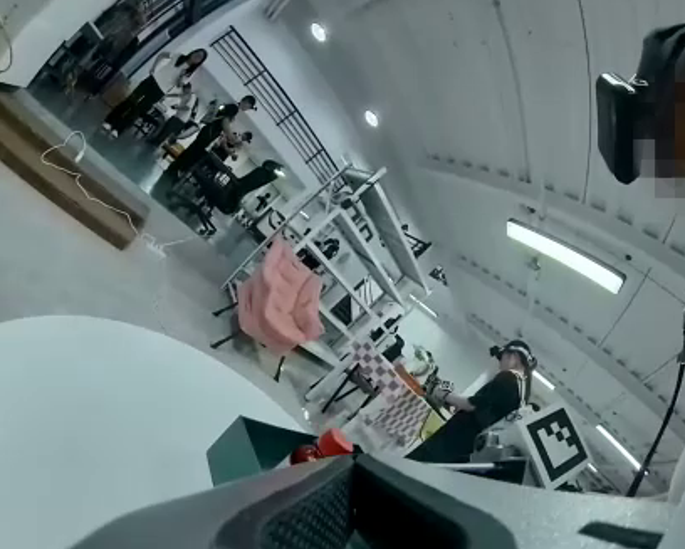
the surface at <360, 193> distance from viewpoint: 8.0 ft
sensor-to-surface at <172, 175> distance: 11.9 ft
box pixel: <249, 447>
